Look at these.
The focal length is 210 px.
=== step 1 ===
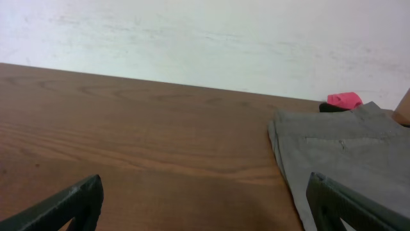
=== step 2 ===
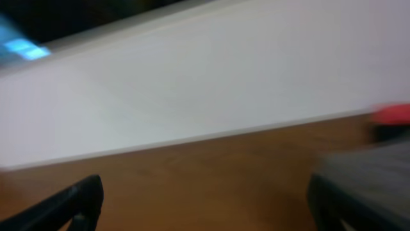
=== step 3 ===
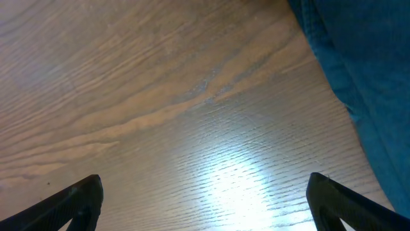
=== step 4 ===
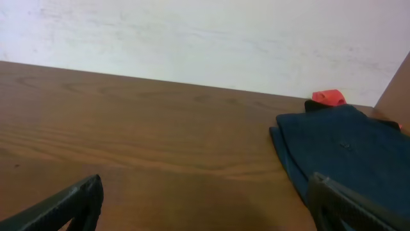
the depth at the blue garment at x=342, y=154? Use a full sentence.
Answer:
The blue garment at x=342, y=154 has a depth from the camera of 0.347 meters.
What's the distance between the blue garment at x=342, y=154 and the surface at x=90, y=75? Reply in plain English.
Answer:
Straight-line distance, the blue garment at x=342, y=154 to the surface at x=90, y=75: 0.617 meters.
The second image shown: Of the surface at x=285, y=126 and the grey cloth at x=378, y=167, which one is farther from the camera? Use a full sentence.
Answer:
Depth comparison of the grey cloth at x=378, y=167 and the surface at x=285, y=126: the farther is the surface at x=285, y=126.
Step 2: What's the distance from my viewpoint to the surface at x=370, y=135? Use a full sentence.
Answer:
From the lens, the surface at x=370, y=135 is about 0.484 meters away.
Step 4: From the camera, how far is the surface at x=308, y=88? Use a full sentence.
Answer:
The photo places the surface at x=308, y=88 at a depth of 0.595 meters.
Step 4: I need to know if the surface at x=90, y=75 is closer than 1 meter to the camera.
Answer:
Yep
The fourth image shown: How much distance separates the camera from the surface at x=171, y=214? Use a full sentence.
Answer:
The z-distance from the camera to the surface at x=171, y=214 is 0.260 meters.
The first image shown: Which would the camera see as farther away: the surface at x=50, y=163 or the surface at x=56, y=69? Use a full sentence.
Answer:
Measured from the camera, the farther of the surface at x=50, y=163 and the surface at x=56, y=69 is the surface at x=56, y=69.
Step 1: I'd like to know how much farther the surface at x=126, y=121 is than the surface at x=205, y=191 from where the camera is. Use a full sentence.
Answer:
Measured from the camera, the surface at x=126, y=121 sits behind the surface at x=205, y=191 by 0.129 meters.
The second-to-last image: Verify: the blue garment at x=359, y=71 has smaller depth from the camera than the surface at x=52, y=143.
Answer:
Yep
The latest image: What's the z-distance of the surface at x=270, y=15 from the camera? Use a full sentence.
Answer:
The distance between the lens and the surface at x=270, y=15 is 0.503 meters.
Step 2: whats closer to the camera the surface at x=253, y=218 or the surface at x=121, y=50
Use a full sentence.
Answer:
Of the surface at x=253, y=218 and the surface at x=121, y=50, the lower depth value goes to the surface at x=253, y=218.
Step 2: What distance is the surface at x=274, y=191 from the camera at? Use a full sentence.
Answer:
The camera's distance to the surface at x=274, y=191 comes out to 0.442 meters.
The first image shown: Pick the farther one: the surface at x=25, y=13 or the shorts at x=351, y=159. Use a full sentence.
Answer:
Of the surface at x=25, y=13 and the shorts at x=351, y=159, the one with the larger depth is the surface at x=25, y=13.
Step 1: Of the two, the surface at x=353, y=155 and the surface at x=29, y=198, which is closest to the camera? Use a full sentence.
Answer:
Of the surface at x=353, y=155 and the surface at x=29, y=198, the shallower in depth is the surface at x=29, y=198.
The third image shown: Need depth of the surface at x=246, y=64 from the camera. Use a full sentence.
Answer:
Relative to the camera, the surface at x=246, y=64 sits at a depth of 0.213 meters.
